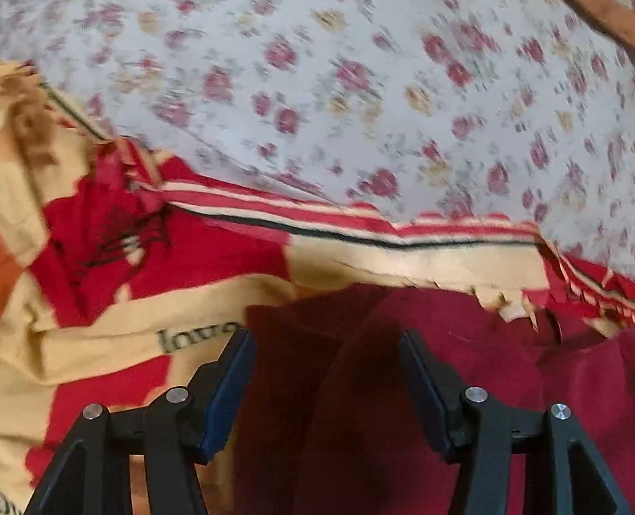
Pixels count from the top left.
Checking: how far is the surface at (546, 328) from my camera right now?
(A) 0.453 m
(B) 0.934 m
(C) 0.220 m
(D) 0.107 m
(C)
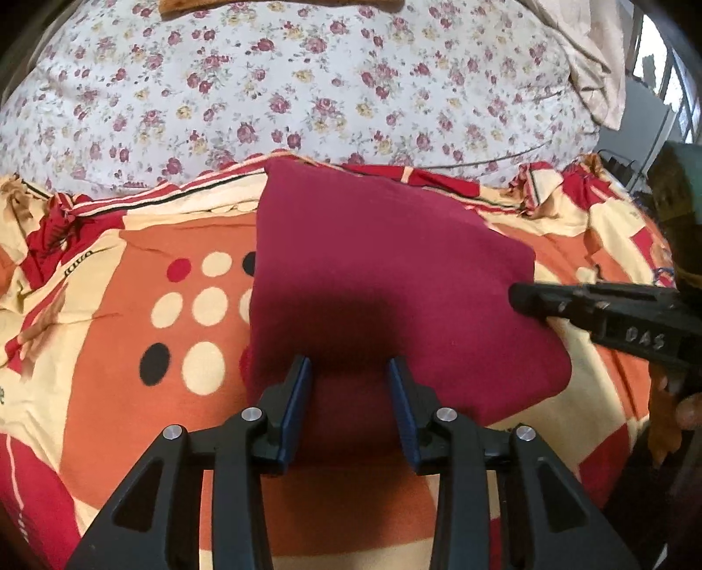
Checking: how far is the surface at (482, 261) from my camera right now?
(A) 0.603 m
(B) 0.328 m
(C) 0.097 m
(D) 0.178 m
(D)
